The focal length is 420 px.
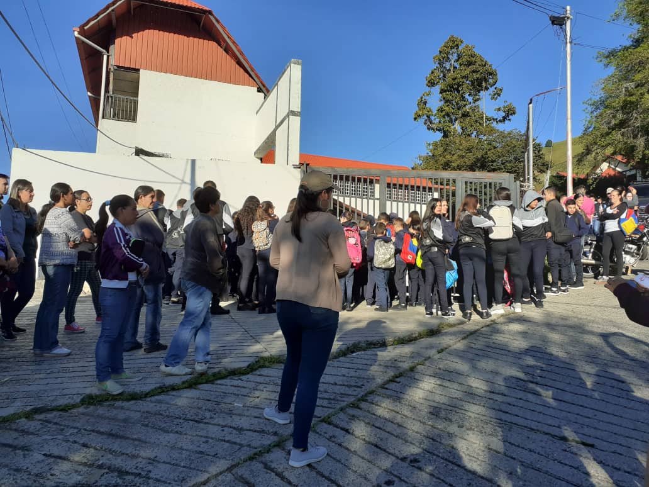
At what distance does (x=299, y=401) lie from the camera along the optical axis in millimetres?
2547

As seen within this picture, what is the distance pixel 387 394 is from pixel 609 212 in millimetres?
7829

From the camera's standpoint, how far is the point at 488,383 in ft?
12.6

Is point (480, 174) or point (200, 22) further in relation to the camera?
point (200, 22)

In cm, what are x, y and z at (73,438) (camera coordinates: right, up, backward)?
(-167, -130, -277)

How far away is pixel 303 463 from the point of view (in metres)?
2.46

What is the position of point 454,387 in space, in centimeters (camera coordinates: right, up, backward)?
(116, -129, -372)

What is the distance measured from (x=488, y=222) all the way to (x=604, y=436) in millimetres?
3803

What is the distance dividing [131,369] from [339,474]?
2.68 meters

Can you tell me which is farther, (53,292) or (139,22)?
(139,22)

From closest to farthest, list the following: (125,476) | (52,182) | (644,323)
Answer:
1. (644,323)
2. (125,476)
3. (52,182)

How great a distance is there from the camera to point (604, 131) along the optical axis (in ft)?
91.1

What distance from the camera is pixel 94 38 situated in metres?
16.5

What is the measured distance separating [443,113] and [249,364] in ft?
97.6

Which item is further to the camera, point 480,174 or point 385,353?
point 480,174

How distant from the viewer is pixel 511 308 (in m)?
7.00

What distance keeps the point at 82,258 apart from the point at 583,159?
32.4m

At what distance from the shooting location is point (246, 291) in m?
7.59

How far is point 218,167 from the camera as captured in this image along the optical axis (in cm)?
1184

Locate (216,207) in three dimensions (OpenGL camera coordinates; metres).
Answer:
(-1.11, 0.36, -4.25)

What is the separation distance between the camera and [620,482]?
7.92 feet

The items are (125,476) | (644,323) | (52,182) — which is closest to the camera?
(644,323)

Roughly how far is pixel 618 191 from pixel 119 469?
987 centimetres
